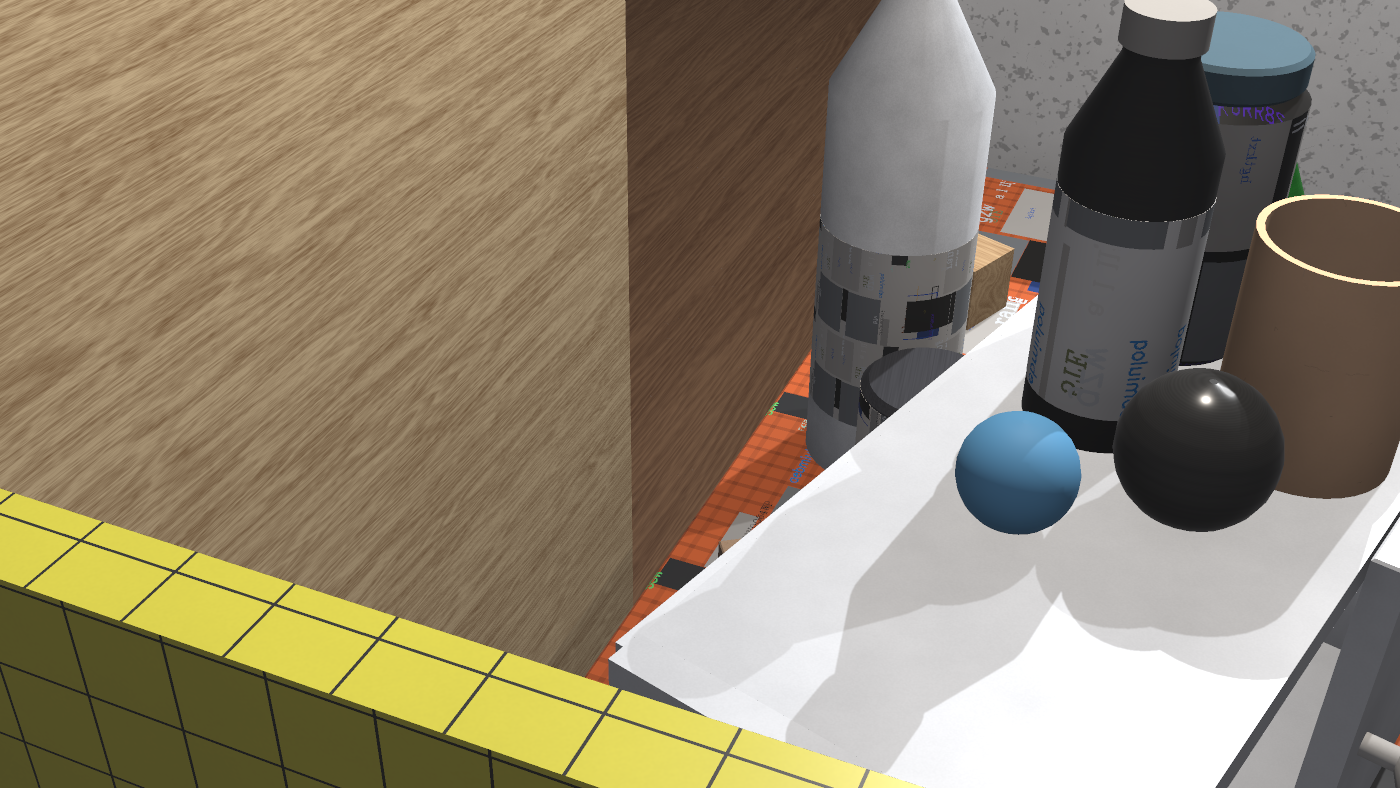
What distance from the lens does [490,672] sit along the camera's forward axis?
0.830 ft

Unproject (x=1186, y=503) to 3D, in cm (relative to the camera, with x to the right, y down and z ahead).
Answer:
(16.2, 3.7, 51.4)

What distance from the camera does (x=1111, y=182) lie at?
52.2 centimetres

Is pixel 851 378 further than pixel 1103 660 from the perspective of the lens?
Yes

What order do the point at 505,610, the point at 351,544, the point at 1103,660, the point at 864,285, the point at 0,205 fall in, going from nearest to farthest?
1. the point at 1103,660
2. the point at 0,205
3. the point at 864,285
4. the point at 351,544
5. the point at 505,610

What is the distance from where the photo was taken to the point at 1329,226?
0.568 m

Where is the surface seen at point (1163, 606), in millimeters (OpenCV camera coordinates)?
(153, 70, 510)

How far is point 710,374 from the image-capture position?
256.7 centimetres

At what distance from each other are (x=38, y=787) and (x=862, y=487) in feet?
1.056

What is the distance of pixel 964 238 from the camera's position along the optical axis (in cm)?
83.0

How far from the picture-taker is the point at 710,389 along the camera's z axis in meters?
2.530

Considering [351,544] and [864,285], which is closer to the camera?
[864,285]

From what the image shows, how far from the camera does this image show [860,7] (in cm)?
401.9

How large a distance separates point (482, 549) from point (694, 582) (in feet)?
2.737

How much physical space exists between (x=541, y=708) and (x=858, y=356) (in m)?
0.631

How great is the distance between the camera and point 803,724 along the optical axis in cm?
46.3

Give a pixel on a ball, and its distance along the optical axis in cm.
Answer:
(1198, 450), 50.7 cm

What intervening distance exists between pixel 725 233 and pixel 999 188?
1.758 m
